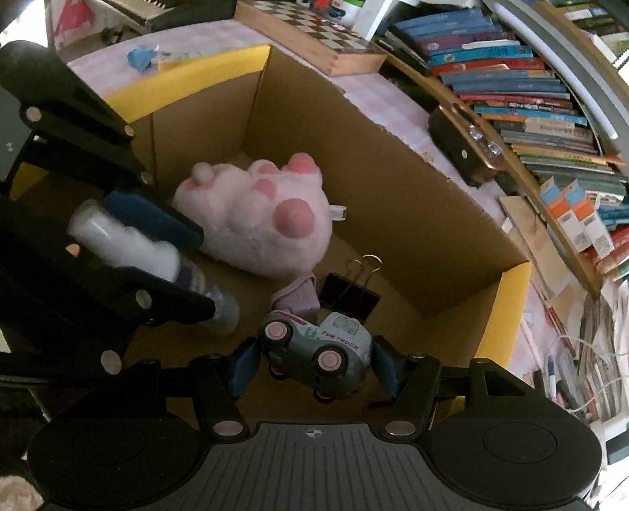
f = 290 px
the grey toy truck near column 318, row 349–point column 367, row 479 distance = 78 millimeters
camera depth of the open cardboard box near column 393, row 196 = 190 millimeters
est. distance the black case near column 460, row 153 to the black binder clip near column 349, row 295 = 303 millimeters
dist the pink plush paw near column 267, row 219 to the wooden chessboard near column 314, row 35 = 403 millimeters
camera range to the grey toy truck near column 318, row 349 = 118 millimeters
the black binder clip near column 349, row 295 distance from viewpoint = 217 millimeters
farther object (the black case near column 460, row 153 | the pink plush paw near column 267, row 219) = The black case
d(point column 445, row 52, the open cardboard box near column 393, row 196) = 479 millimeters
